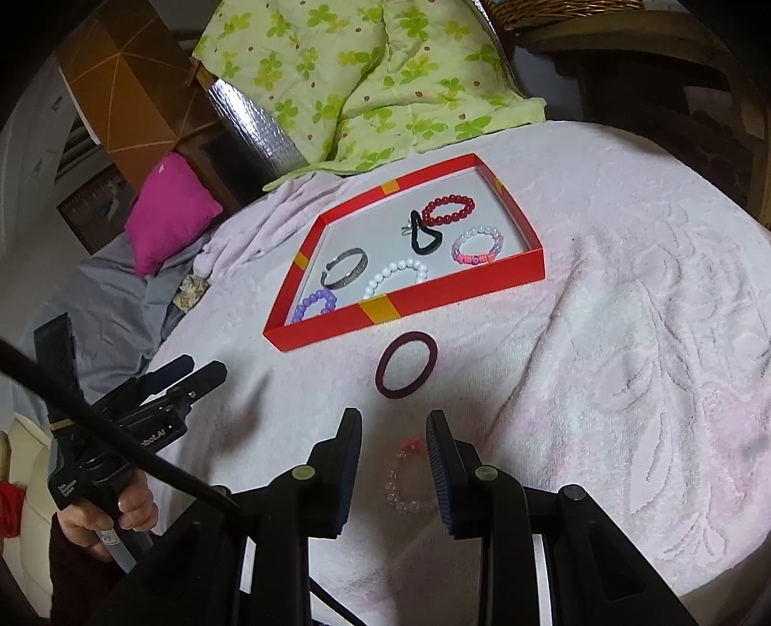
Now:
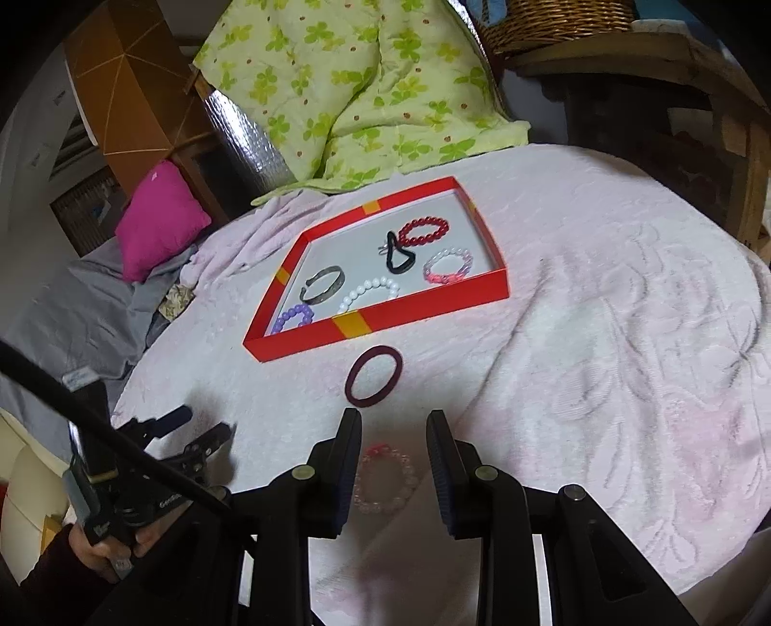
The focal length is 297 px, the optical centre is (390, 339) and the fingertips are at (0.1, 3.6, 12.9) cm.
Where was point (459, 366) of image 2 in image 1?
[498, 353]
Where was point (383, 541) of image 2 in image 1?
[422, 542]
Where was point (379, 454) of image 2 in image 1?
[416, 449]
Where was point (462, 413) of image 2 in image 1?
[503, 405]
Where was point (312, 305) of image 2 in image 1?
[334, 290]
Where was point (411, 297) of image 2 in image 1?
[442, 279]
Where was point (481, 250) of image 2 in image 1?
[510, 229]
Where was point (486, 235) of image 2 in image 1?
[515, 213]
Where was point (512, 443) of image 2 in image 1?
[556, 435]
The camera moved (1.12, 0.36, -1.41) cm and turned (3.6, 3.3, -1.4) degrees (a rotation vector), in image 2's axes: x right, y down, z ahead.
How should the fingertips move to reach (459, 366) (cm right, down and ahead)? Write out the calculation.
Match in image 1: (498, 353)
Lens distortion: too large to triangulate
Depth ≈ 20.6 cm
Right of the camera = (x − centre x) × depth ÷ focal length = (459 − 390) × 20.6 ÷ 297 = 4.8 cm
Down from the camera = (y − centre y) × depth ÷ focal length = (366 − 339) × 20.6 ÷ 297 = 1.9 cm
From the fingertips = (right, down, depth) − fingertips = (4.8, 1.9, 20.6) − (0.1, 3.6, 12.9) = (4.7, -1.7, 7.7) cm
Between the fingers? no
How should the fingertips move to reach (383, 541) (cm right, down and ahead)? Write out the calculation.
Match in image 1: (422, 542)
Lens distortion: noticeable, but triangulation still works here
Without the rotation = (422, 542) rotated by (-3.6, -3.3, 1.4) degrees = (400, 570)
Parallax in y = 570 − 541 = 29 px
Pixels from centre = 570 − 339 = 231 px
Depth = (focal length × move down − pixels from centre × move ahead) ÷ parallax = (297 × 0.36 − 231 × (-1.41)) ÷ 29 = (106.92 − (-325.71)) ÷ 29 = 432.63 ÷ 29 = 14.9 cm
Right of the camera ≈ -0.4 cm
Down from the camera ≈ 12.2 cm
From the fingertips = (right, down, depth) − fingertips = (-0.4, 12.2, 14.9) − (0.1, 3.6, 12.9) = (-0.5, 8.6, 2.0) cm
Between the fingers? no
